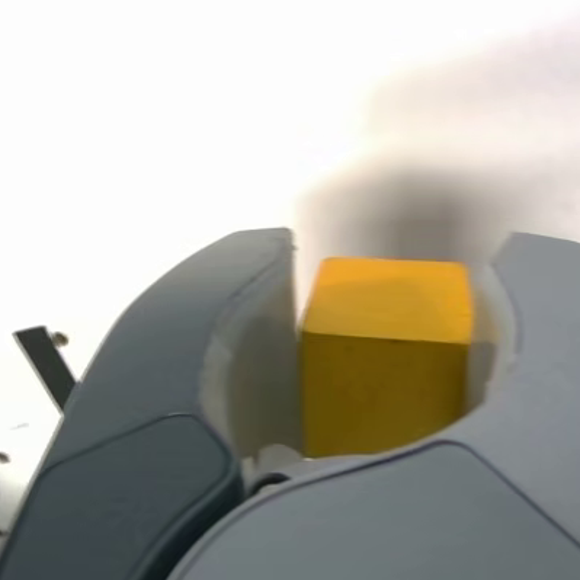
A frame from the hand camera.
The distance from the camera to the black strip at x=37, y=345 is 294 mm.
